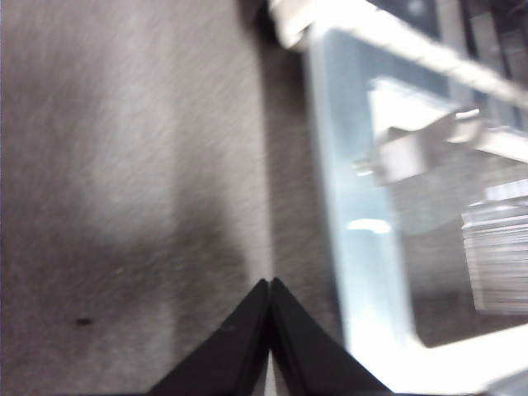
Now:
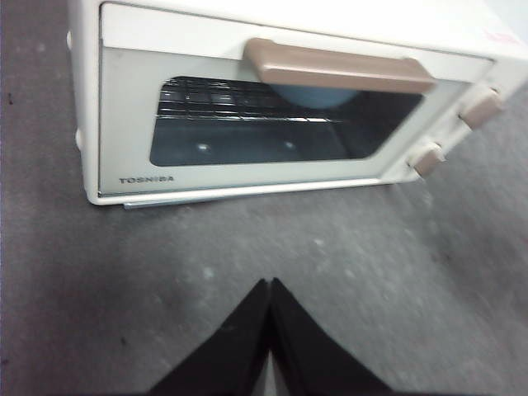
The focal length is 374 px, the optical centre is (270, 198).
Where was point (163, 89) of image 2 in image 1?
out of view
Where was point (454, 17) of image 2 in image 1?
out of view
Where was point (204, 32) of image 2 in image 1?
out of view
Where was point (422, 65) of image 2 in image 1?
out of view
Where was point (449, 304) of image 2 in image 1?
out of view
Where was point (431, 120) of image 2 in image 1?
out of view
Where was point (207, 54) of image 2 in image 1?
out of view
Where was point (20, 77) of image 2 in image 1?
out of view
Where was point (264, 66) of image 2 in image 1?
out of view
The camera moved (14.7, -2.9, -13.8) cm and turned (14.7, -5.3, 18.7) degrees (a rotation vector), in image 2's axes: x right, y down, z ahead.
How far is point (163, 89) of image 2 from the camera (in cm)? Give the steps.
Same point in image 1: out of view, so can't triangulate
Depth ≈ 23.3 cm
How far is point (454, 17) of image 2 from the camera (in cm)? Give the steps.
Same point in image 1: out of view, so can't triangulate
Depth ≈ 30.7 cm
